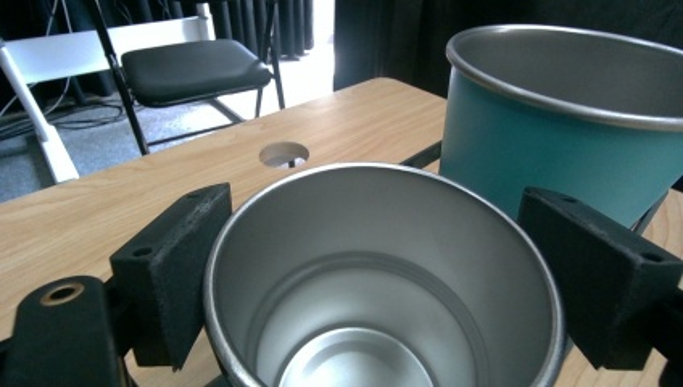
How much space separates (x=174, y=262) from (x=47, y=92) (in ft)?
6.504

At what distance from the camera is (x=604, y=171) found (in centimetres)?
9.3

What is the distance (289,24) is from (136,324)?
94.03 inches

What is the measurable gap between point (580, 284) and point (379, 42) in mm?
1433

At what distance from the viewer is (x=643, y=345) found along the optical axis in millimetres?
68

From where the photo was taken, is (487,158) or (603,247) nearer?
(603,247)

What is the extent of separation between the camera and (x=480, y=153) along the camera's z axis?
107 millimetres

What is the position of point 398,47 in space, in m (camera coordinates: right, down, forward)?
(0.227, -0.583, 1.390)

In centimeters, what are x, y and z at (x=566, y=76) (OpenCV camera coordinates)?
(9.4, -4.9, 14.5)

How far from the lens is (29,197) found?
0.938 ft

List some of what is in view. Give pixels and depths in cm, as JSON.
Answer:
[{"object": "teal cup", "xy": [556, 137], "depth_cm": 9.3}, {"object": "silver cup", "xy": [379, 273], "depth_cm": 11.4}]

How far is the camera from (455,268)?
98mm

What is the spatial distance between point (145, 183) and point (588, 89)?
0.321 m

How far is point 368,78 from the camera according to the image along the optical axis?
4.784ft

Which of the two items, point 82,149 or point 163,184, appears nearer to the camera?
point 163,184

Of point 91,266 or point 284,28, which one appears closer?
point 91,266

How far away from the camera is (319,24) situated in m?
2.380

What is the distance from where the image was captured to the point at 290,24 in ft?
7.174
